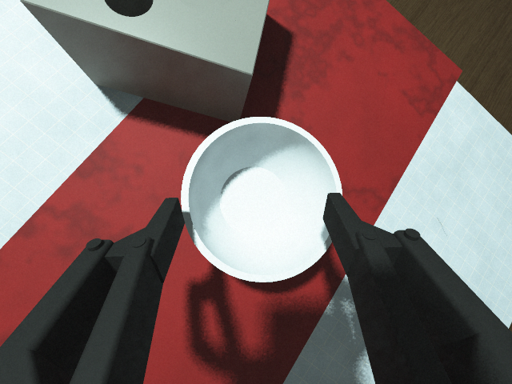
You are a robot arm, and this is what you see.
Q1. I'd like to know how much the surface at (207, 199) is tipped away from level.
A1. 57 deg

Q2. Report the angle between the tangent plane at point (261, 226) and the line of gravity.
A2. 90 deg

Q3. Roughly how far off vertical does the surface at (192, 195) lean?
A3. 11 deg

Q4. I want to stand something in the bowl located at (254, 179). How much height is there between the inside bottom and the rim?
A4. 3.9 cm

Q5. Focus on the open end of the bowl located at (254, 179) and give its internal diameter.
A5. 8.6 cm

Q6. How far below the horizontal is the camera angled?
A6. 77 deg

